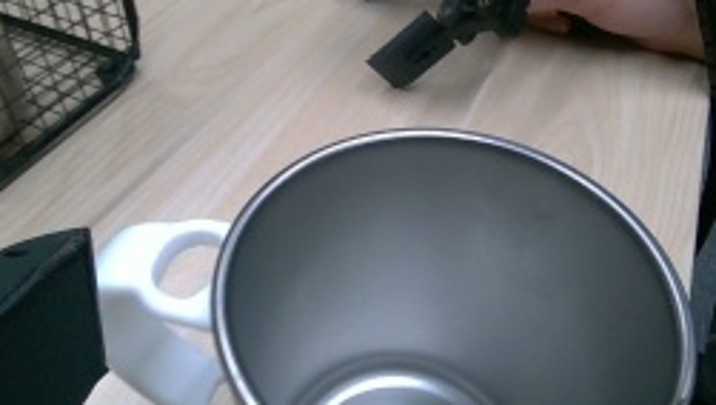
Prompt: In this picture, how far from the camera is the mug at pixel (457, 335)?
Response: About 0.174m from the camera.

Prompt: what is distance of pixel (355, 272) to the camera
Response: 0.161m from the camera.

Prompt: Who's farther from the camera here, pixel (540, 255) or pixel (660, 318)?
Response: Pixel (540, 255) is further away.

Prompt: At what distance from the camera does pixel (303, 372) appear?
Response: I'd estimate 0.166m.

